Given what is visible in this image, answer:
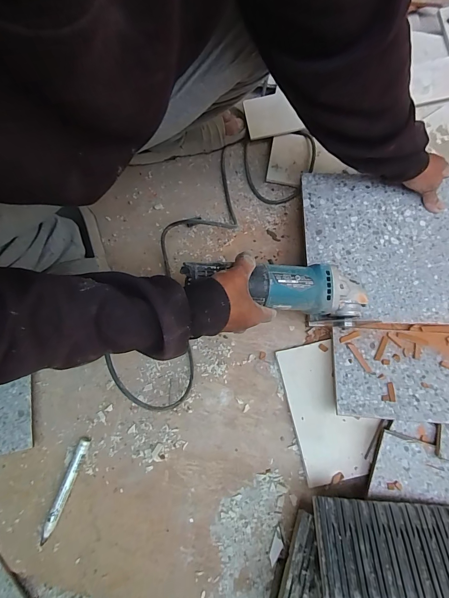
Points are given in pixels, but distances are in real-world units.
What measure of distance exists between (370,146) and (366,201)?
13.7 centimetres

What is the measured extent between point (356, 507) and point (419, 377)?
0.644 ft

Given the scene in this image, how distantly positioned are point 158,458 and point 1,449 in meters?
0.22

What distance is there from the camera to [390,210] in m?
0.52

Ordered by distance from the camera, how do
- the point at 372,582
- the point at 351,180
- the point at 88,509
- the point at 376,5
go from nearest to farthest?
1. the point at 376,5
2. the point at 372,582
3. the point at 88,509
4. the point at 351,180

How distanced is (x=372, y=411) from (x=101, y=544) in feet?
1.36

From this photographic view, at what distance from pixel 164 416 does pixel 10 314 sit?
30.7 centimetres

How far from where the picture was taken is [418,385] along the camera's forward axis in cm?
45.3

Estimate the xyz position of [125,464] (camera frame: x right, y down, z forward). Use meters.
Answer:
(-0.144, 0.241, 0.463)

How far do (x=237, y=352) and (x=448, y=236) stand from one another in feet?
1.25

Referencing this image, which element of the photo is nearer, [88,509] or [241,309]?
[241,309]

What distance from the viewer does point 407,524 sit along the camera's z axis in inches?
15.41

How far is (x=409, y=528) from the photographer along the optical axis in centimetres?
38.9

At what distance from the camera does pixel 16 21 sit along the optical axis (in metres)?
0.12

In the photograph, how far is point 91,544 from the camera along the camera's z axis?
43.3cm

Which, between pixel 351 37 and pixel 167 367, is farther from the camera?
pixel 167 367

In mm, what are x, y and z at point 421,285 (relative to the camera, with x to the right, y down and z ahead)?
(296, -21, 478)

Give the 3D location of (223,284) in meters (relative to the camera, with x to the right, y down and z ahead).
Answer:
(-0.001, -0.016, 0.342)

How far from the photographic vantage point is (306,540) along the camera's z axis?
1.314ft

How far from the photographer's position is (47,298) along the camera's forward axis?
0.829 feet

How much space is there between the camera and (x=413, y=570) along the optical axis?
36.2cm

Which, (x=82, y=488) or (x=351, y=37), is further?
(x=82, y=488)

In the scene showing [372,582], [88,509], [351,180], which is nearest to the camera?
[372,582]
